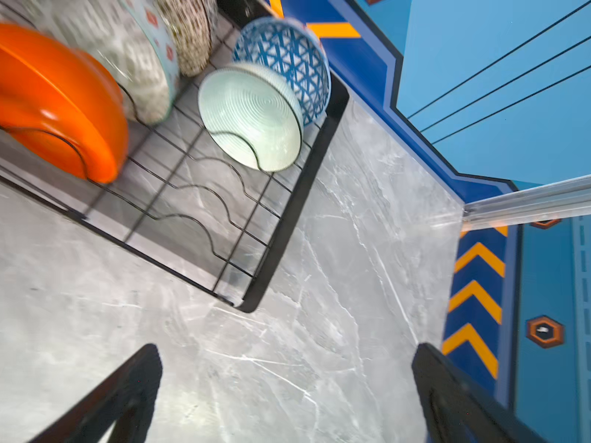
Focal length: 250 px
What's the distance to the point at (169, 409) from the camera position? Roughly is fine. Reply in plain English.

It's about 24 centimeters away.

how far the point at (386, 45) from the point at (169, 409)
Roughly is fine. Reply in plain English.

Close to 51 centimeters.

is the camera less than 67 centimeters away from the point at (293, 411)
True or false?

true

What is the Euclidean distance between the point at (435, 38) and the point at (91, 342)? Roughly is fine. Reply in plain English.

Straight line: 52 centimeters.

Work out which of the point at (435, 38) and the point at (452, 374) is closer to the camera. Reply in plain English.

Closer: the point at (452, 374)

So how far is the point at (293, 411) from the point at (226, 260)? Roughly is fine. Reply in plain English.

Best guess: 19 centimeters.

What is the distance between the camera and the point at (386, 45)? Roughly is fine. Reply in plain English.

That's 38 centimeters.

